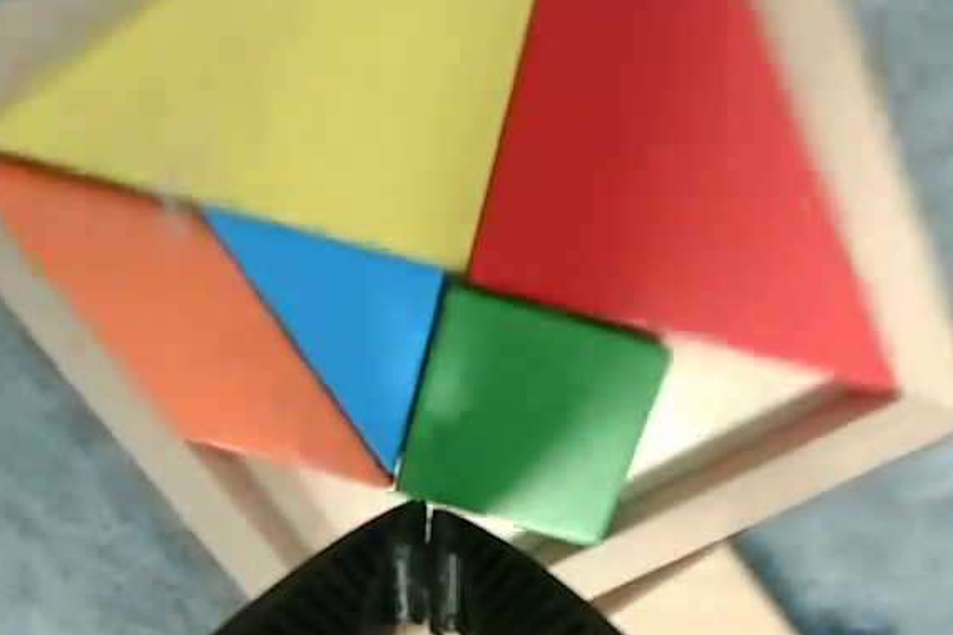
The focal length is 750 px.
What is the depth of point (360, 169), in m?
0.10
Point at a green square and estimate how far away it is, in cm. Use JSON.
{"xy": [535, 410], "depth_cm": 11.4}
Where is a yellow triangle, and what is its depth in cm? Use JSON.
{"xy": [311, 101], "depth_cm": 9.9}
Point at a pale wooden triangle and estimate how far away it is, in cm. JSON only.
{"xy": [703, 610], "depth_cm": 13.1}
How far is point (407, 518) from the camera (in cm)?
11.3
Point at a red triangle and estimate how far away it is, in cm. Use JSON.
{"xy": [669, 169], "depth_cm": 10.2}
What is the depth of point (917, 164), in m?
0.11
